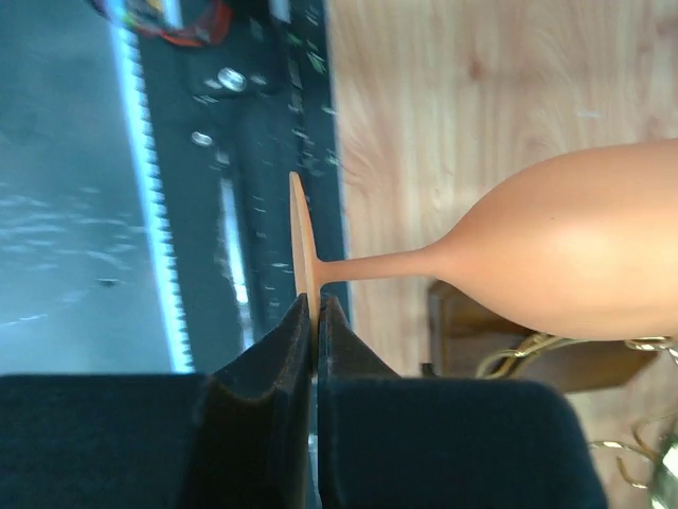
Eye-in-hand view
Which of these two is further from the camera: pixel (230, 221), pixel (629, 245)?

pixel (230, 221)

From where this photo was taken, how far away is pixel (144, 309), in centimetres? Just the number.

34.7

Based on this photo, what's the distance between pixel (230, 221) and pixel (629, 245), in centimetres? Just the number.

27.9

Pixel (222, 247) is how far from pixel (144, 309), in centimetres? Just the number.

8.6

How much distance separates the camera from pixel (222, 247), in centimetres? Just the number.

34.2

